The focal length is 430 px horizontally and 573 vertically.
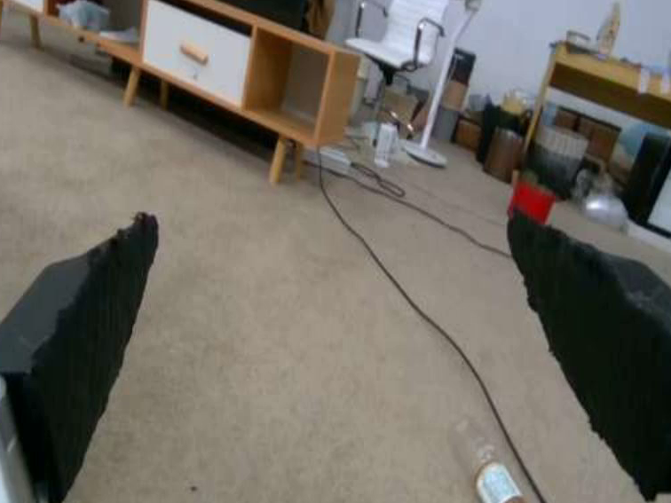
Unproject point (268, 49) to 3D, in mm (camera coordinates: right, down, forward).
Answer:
(-231, -523, 1445)

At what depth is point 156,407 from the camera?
57.1 centimetres

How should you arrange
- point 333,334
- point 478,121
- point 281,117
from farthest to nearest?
point 478,121 > point 281,117 > point 333,334

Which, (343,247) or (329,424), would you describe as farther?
(343,247)

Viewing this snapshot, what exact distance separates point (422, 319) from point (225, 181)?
2.228ft

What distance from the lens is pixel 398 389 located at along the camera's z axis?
2.578 ft

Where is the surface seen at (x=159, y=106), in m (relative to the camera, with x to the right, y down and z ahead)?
(-0.754, -0.469, 1.768)

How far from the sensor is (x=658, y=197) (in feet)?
9.282

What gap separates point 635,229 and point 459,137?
140.0 cm

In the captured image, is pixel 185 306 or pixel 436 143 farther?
pixel 436 143

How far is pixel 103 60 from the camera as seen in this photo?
209.2 cm

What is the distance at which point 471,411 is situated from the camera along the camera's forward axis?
809mm

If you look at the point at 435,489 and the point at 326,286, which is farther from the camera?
the point at 326,286

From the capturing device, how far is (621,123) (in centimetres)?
355.5

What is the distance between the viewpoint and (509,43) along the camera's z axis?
12.500ft

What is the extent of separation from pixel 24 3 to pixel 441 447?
1.954 metres

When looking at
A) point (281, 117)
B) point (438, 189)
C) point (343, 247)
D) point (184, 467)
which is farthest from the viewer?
point (438, 189)

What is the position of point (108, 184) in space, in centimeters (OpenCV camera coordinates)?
(-57.7, -12.9, 104.6)

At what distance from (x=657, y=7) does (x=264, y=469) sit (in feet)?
13.741

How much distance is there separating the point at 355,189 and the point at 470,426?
3.487 ft

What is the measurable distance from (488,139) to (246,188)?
7.723 ft

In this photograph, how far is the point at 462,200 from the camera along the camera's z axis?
2142 millimetres

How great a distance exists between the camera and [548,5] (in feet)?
12.010
